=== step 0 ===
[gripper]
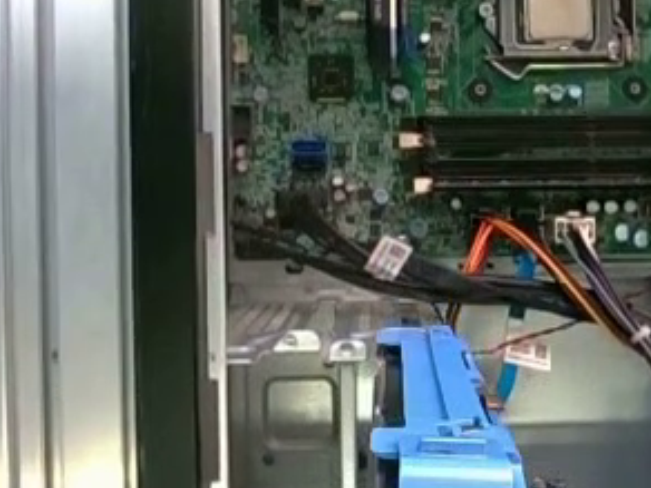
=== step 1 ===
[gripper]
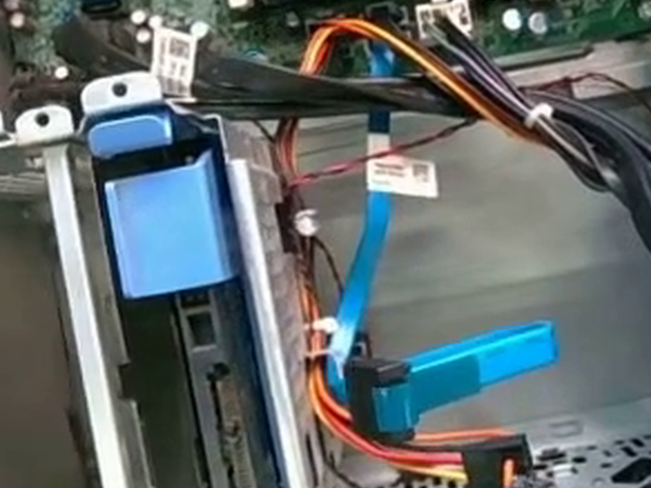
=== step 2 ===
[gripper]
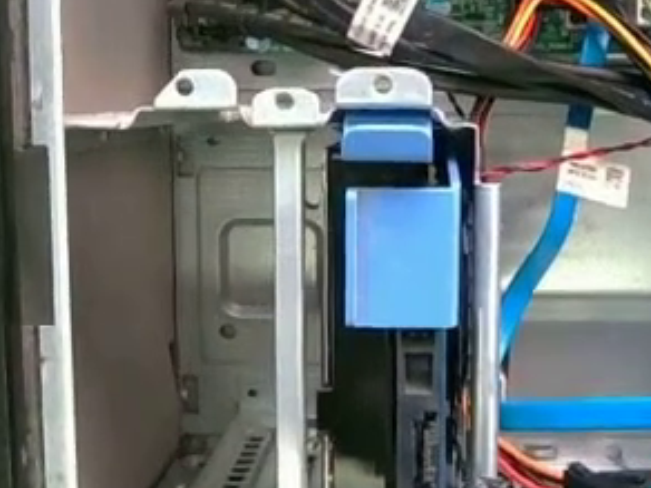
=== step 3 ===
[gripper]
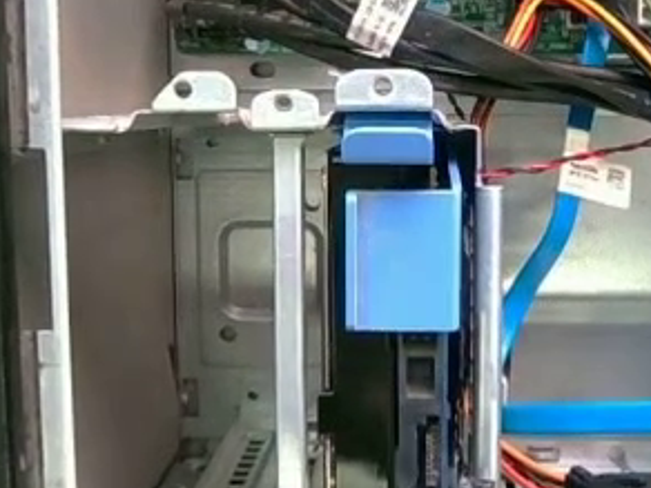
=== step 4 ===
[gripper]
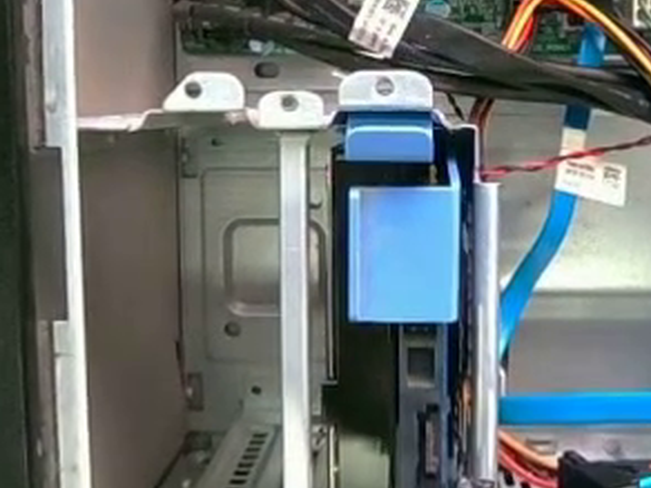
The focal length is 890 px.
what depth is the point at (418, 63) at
Roughly 240 millimeters
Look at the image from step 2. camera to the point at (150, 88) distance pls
Roughly 278 millimeters
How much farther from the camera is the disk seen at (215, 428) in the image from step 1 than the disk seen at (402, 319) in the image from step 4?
30 millimeters
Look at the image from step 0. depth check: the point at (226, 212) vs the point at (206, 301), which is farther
The point at (226, 212)
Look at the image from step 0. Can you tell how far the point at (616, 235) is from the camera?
Roughly 409 millimeters
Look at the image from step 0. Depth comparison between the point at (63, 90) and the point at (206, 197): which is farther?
The point at (63, 90)
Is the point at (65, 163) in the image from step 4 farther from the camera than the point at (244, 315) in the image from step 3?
No
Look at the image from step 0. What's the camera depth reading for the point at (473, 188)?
Roughly 409 millimeters
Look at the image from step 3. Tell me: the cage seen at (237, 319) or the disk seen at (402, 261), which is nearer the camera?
The disk
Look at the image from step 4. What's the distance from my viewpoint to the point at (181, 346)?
Roughly 329 millimeters
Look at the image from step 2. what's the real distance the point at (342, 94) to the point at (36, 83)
Roughly 52 millimeters
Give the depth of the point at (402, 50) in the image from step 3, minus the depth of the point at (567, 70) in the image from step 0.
-183 millimeters
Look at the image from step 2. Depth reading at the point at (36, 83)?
Roughly 153 millimeters
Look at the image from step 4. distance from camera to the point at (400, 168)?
Roughly 168 millimeters
